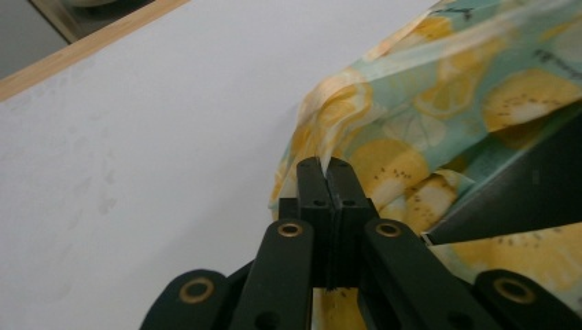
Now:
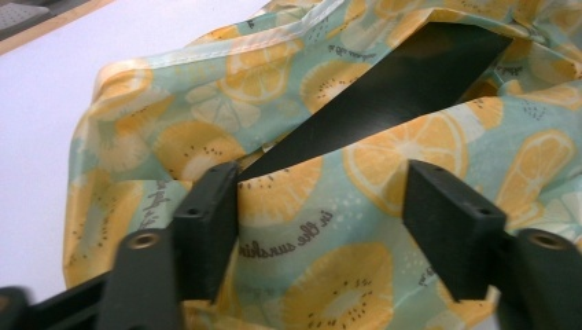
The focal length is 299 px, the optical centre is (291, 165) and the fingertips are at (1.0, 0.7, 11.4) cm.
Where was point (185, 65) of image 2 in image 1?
[399, 74]
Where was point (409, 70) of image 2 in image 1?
out of view
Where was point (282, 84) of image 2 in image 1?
[470, 96]
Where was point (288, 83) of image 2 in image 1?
[476, 94]
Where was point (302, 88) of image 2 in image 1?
[487, 102]
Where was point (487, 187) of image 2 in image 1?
out of view
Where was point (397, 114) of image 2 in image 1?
out of view
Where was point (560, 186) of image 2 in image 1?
out of view
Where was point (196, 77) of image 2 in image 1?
[410, 88]
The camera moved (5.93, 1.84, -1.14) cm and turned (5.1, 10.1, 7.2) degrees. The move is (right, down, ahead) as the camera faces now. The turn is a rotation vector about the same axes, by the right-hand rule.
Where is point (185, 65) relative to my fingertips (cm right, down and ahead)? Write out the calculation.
In image 1: (399, 74)
Lens distortion: small
With the camera's turn undone = (399, 74) rotated by (-5.1, -10.1, -7.2) degrees = (331, 97)
Shift in x = 331 − 185 = 146 px
Pixels from centre = 331 − 291 = 40 px
Depth = (focal length × move right − pixels from centre × move ahead) ÷ shift = (299 × 5.93 − 40 × (-1.14)) ÷ 146 = (1773.07 − (-45.6)) ÷ 146 = 1818.67 ÷ 146 = 12.5 cm
Right of the camera = (x − centre x) × depth ÷ focal length = (185 − 291) × 12.5 ÷ 299 = -4.4 cm
Down from the camera = (y − centre y) × depth ÷ focal length = (65 − 165) × 12.5 ÷ 299 = -4.2 cm
From the fingertips = (right, down, depth) − fingertips = (-4.4, -4.2, 12.5) − (1.0, 0.7, 11.4) = (-5.4, -4.9, 1.1) cm
Between the fingers? no
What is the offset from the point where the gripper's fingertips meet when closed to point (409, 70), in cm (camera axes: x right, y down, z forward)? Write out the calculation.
In image 1: out of view, so can't triangulate
Estimated depth ≈ 16.6 cm
Right of the camera = (x − centre x) × depth ÷ focal length = (409 − 291) × 16.6 ÷ 299 = 6.6 cm
Down from the camera = (y − centre y) × depth ÷ focal length = (70 − 165) × 16.6 ÷ 299 = -5.3 cm
From the fingertips = (right, down, depth) − fingertips = (6.6, -5.3, 16.6) − (1.0, 0.7, 11.4) = (5.6, -6.0, 5.2) cm
Between the fingers? no
